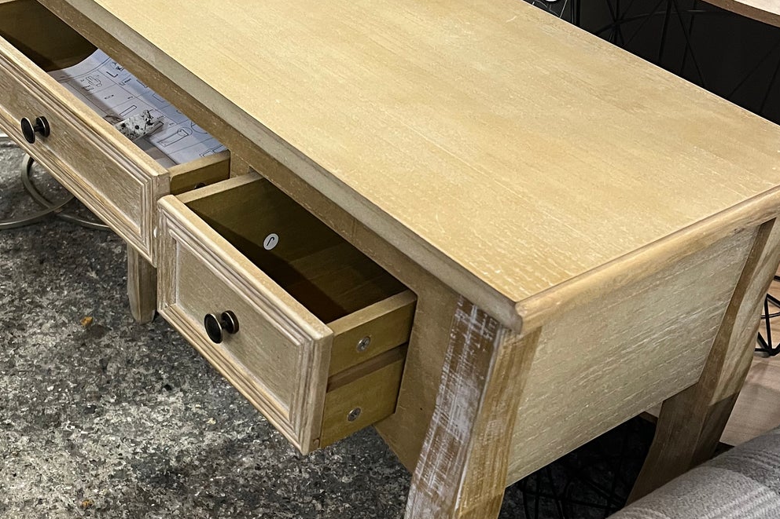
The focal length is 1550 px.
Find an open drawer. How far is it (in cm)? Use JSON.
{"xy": [282, 309], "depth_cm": 139.4}
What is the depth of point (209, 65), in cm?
152.4
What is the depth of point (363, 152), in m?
1.43
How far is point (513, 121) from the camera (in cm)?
149.1
